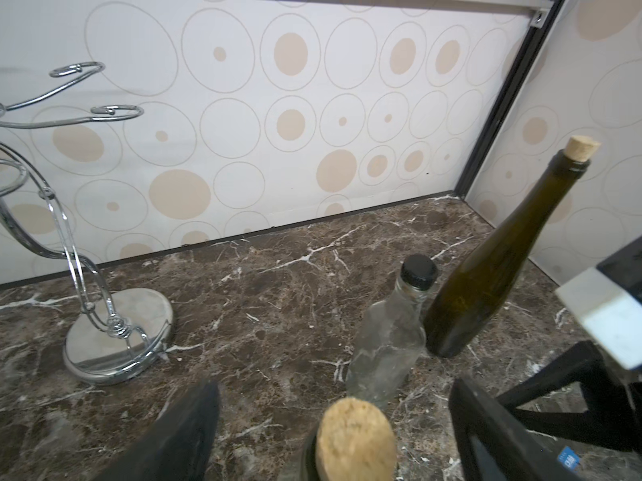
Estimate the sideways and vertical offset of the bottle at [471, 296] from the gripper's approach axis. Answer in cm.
18 cm right; 14 cm down
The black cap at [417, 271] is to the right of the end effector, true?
yes
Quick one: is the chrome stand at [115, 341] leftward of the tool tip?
yes
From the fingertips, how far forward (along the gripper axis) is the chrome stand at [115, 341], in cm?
23 cm
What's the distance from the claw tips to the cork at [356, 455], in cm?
2 cm
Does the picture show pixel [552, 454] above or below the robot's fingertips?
below
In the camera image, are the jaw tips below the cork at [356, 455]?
no
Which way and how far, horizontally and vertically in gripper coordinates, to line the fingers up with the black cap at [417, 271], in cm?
7 cm right; 3 cm down
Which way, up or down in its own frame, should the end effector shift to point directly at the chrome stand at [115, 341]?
down
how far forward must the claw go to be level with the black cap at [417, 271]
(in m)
0.12 m
